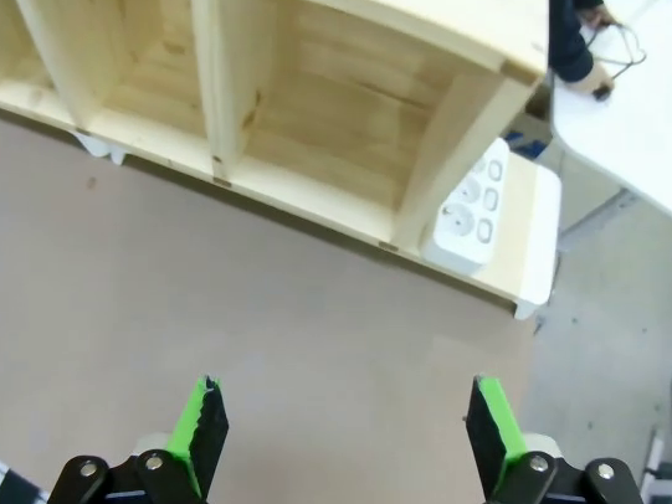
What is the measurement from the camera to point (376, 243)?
1.520 feet

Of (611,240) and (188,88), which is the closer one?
(188,88)

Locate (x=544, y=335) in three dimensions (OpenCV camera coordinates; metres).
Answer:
(0.770, 0.306, 1.524)

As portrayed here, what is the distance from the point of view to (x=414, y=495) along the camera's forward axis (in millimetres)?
435

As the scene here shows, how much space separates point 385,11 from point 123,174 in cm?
41.8

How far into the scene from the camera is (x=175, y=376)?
1.453 feet

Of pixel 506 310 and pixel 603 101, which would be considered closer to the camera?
pixel 506 310

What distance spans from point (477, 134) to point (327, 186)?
21.6 cm

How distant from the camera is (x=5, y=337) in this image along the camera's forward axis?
41.9 cm

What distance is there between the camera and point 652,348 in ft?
5.247

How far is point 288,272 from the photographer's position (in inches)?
19.84

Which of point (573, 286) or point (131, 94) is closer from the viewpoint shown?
point (131, 94)

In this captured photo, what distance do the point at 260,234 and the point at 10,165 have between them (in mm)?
368

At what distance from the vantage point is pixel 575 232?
3.378 feet

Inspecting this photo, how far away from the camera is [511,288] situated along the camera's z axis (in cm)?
48.4

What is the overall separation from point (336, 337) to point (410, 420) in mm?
124

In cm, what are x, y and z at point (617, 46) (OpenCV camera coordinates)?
(66.9, -49.2, 84.7)

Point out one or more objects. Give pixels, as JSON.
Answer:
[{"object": "thin black cord", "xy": [624, 45]}]
